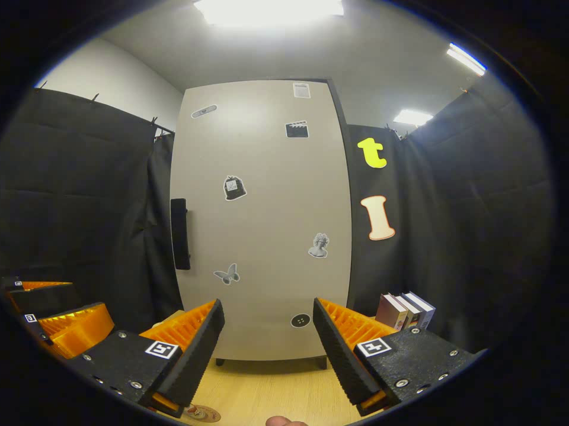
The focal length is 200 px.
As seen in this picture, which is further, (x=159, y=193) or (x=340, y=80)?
(x=340, y=80)

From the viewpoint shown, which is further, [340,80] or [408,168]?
[340,80]

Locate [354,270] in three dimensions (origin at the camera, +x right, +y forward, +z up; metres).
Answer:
(0.108, 0.266, -0.098)

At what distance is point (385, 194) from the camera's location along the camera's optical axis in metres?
0.869

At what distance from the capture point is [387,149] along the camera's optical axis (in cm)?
97.0

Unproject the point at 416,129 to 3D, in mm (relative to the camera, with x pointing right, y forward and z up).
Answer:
(768, 794, 538)

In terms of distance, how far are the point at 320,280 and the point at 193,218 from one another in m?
0.207

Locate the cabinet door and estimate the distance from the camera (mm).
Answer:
(266,225), 252 mm

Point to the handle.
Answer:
(179, 234)

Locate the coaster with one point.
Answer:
(198, 411)

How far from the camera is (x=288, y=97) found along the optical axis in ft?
0.877

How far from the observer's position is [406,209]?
80.6 centimetres

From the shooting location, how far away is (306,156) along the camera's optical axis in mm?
265

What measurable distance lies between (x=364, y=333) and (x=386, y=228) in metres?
0.843

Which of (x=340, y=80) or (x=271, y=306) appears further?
(x=340, y=80)

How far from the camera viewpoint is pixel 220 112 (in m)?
0.249

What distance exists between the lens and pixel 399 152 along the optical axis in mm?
945

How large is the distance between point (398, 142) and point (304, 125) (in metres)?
1.059

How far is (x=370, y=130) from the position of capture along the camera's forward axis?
40.15 inches

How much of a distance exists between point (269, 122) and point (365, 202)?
2.435 ft
